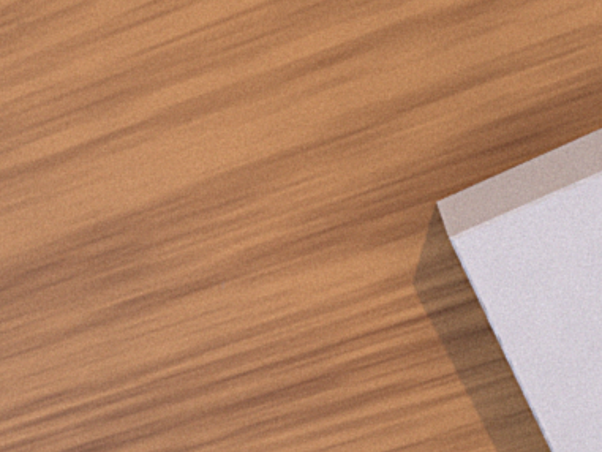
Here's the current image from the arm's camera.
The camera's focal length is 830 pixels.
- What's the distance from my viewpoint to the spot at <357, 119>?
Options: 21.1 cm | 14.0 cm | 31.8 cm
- 21.1 cm
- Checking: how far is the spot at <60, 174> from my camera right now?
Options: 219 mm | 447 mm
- 219 mm
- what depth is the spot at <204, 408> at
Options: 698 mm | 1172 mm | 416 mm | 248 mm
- 248 mm
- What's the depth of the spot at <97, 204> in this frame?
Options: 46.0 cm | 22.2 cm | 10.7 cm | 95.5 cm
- 22.2 cm
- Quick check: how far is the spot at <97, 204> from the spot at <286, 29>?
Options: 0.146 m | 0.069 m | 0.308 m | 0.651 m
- 0.069 m
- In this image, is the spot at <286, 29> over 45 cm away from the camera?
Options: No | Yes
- No
